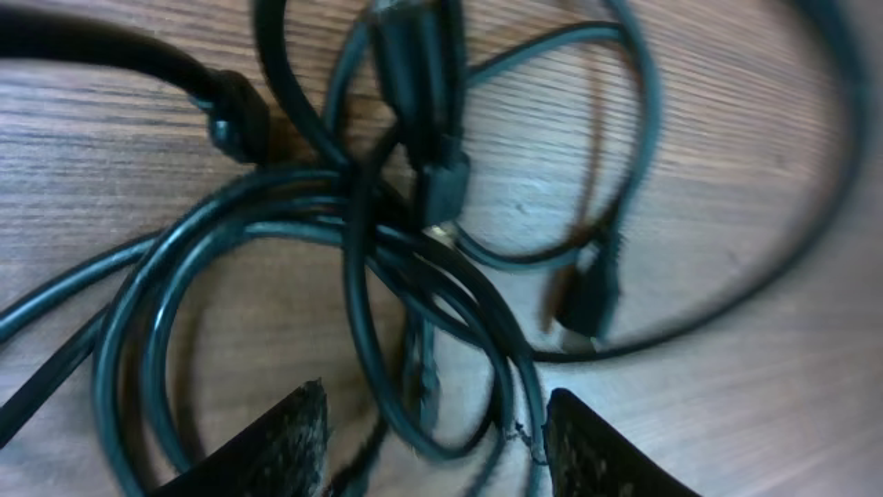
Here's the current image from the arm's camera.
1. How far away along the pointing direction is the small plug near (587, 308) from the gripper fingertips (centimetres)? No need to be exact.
8
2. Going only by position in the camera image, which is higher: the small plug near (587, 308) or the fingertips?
The small plug near (587, 308)
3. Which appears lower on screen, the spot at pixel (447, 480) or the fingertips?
The spot at pixel (447, 480)
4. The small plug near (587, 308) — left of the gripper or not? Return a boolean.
False
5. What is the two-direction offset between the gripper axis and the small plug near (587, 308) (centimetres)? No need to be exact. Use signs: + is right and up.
(6, -3)
